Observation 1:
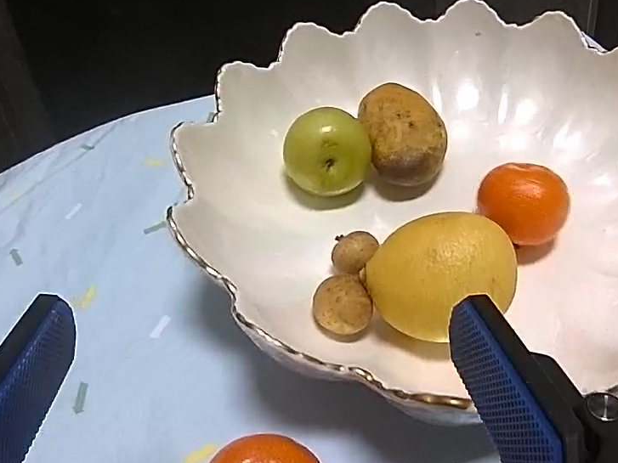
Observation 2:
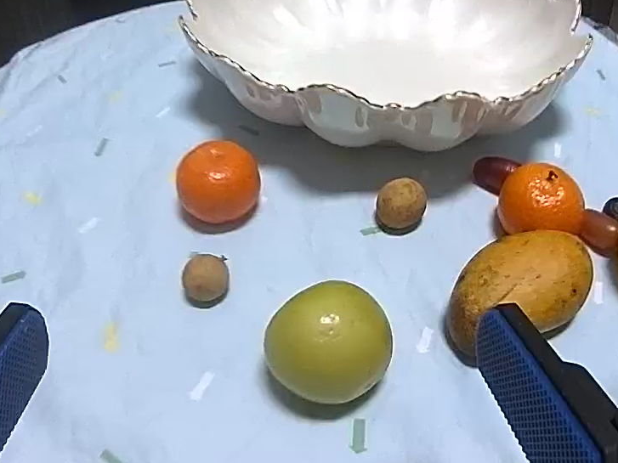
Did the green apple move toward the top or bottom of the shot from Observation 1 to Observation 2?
Bottom
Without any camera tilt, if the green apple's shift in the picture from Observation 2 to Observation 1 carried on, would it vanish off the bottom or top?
Top
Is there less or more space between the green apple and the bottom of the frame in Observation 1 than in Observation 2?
More
